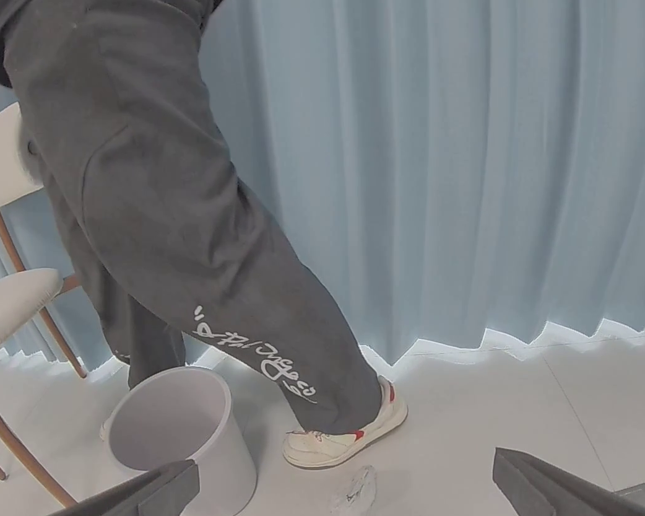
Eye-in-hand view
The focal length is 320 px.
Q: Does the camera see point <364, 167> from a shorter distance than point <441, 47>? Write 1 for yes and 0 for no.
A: 0
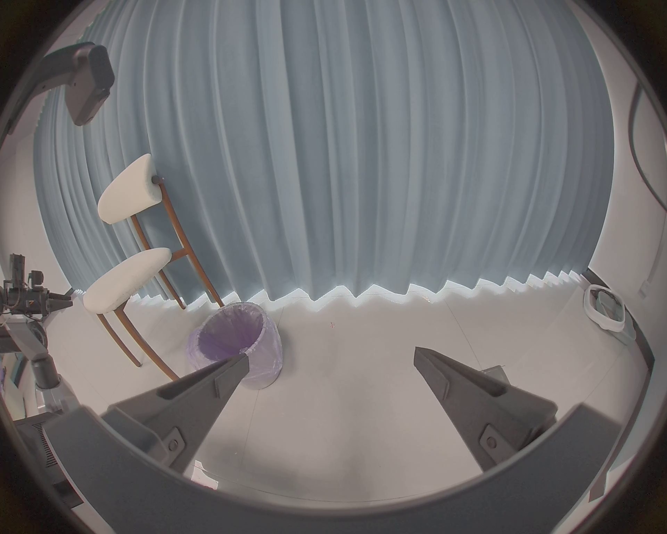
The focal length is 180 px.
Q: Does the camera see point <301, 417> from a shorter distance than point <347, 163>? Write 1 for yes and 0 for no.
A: 1
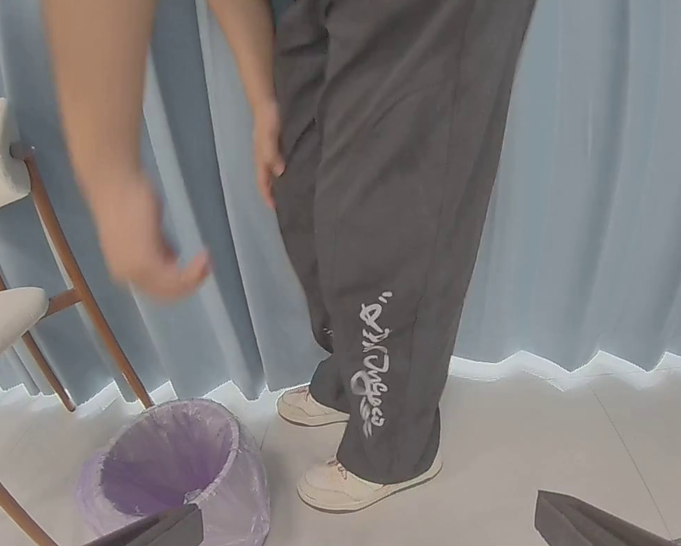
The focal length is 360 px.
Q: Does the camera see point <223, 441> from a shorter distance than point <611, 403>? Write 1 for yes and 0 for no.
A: 1
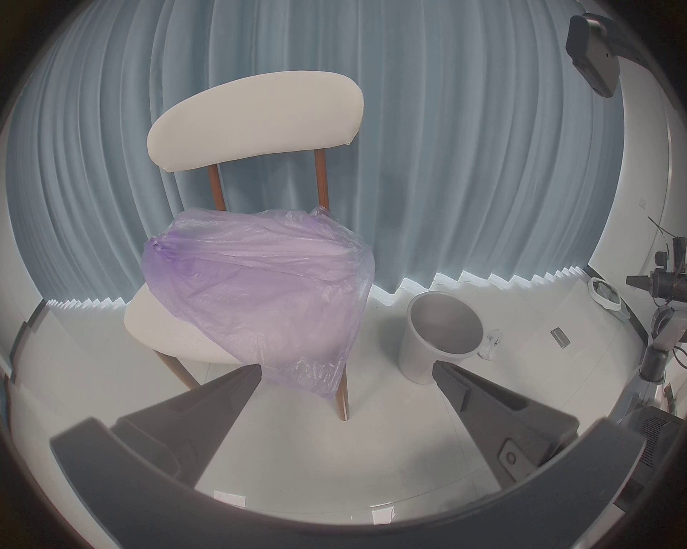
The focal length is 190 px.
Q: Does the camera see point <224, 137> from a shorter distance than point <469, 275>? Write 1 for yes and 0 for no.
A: 1
